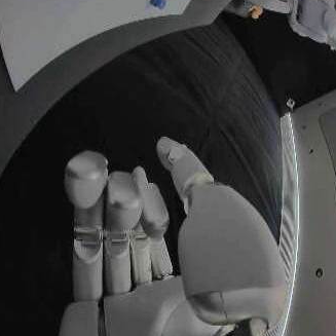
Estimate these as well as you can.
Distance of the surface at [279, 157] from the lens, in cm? 181.3 centimetres
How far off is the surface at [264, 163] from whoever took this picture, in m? 1.390 metres
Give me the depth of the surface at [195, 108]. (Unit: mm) 903 millimetres
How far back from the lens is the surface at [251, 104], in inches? 60.2 inches
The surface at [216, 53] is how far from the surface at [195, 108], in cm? 91.9 centimetres
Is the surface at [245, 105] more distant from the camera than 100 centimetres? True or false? True
